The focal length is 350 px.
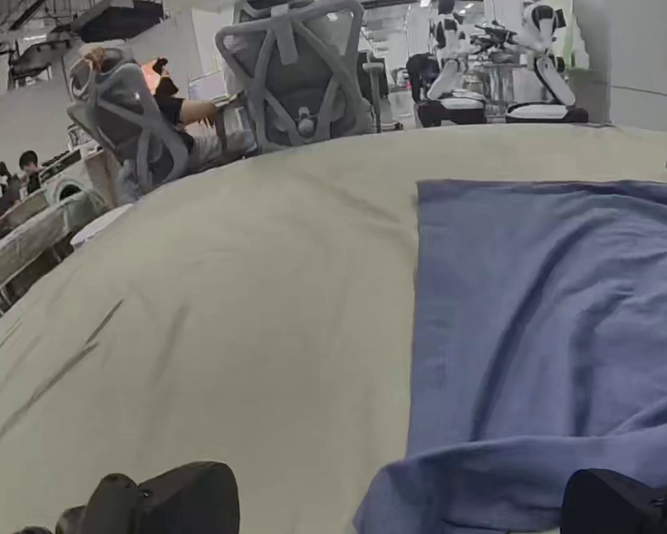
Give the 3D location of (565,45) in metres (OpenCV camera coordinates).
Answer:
(1.952, -2.129, 2.308)

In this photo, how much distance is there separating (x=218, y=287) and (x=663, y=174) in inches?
28.89

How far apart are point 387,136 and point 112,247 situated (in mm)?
759

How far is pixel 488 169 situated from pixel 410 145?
0.969 ft

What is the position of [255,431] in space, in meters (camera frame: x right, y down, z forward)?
(-0.050, 0.096, 0.192)

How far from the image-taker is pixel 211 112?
1.45 m

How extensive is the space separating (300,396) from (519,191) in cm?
36.7

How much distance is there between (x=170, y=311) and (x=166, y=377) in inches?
4.17

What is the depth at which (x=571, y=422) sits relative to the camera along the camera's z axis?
0.14 m

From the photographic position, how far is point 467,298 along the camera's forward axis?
0.25 metres

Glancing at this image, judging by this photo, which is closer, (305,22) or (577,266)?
(577,266)

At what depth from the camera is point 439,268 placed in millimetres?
294

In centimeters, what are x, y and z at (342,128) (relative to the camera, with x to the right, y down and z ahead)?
(2.0, -55.3, 134.2)

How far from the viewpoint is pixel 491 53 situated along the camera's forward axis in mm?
2863

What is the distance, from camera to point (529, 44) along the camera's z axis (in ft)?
6.94

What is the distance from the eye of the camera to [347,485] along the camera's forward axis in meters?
0.15

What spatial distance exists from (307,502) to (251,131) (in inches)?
61.79

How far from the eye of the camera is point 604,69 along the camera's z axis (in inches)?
84.35

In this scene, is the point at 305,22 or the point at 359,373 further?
the point at 305,22

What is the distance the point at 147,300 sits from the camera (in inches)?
15.10

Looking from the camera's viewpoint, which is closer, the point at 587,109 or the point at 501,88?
the point at 587,109

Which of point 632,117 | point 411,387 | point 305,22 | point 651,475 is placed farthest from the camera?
point 632,117

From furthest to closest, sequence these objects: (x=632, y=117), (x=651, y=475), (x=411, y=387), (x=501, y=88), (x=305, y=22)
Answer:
(x=501, y=88)
(x=632, y=117)
(x=305, y=22)
(x=411, y=387)
(x=651, y=475)
